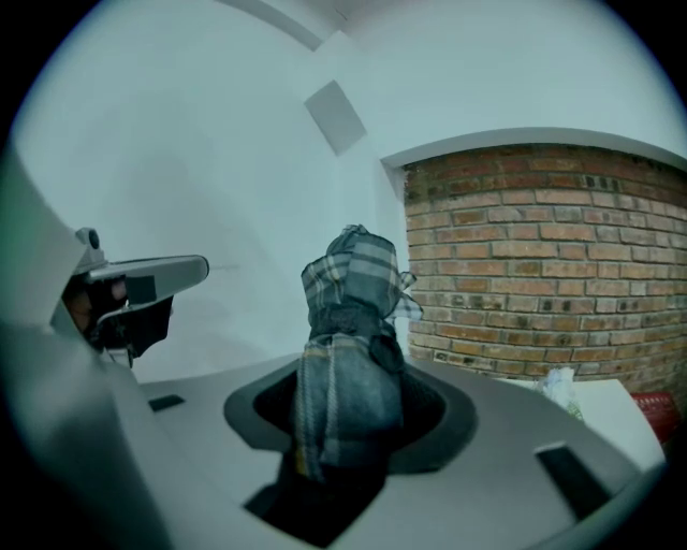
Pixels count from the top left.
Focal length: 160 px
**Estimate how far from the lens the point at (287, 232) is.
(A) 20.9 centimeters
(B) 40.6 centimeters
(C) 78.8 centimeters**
B

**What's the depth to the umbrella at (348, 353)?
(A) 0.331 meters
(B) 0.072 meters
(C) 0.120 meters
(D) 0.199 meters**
B

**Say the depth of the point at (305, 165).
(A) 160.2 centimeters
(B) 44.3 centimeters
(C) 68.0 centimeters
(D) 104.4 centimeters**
B

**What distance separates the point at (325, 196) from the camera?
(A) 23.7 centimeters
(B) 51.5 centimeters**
B

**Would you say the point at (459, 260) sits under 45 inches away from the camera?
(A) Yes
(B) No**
A

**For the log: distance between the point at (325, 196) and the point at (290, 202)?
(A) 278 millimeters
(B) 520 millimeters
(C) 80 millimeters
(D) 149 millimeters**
D

